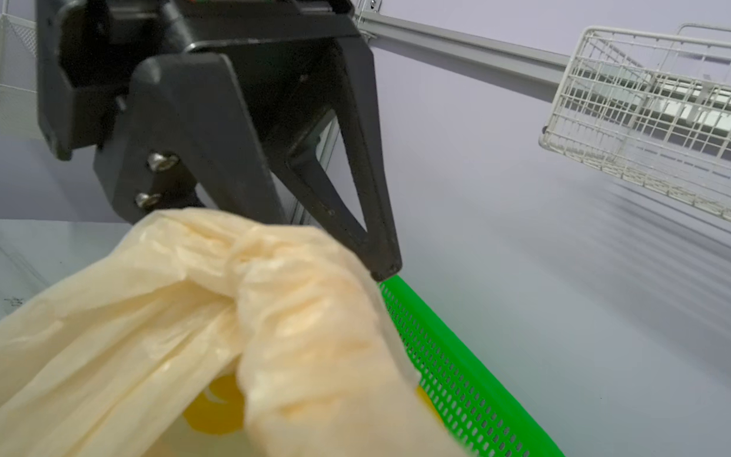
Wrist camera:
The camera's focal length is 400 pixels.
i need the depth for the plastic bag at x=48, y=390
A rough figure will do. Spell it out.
Sixty-eight millimetres
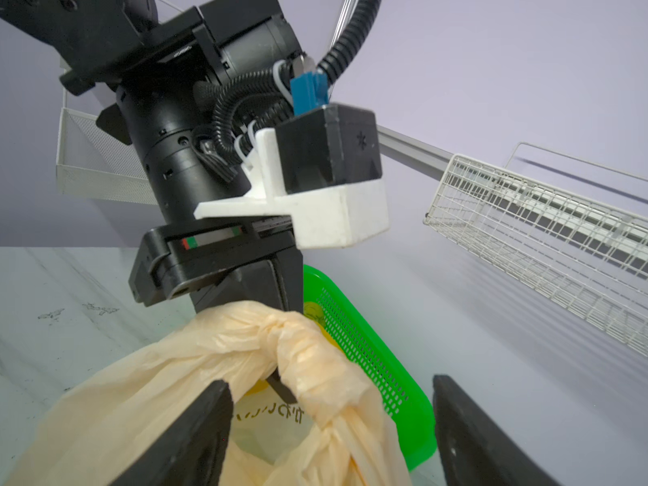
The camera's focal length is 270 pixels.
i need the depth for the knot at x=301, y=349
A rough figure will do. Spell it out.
One hundred nine millimetres
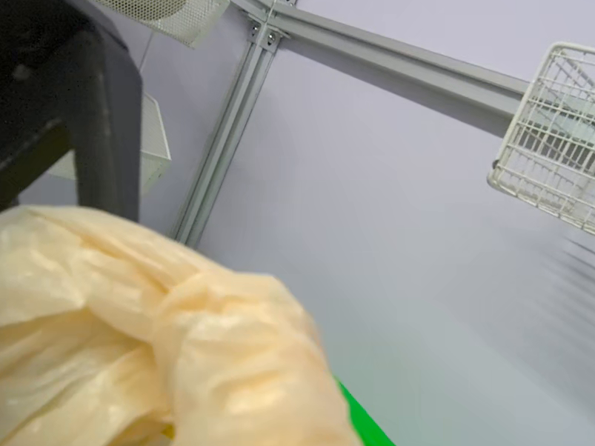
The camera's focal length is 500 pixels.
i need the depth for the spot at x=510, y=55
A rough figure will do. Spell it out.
Four hundred seventy-seven millimetres
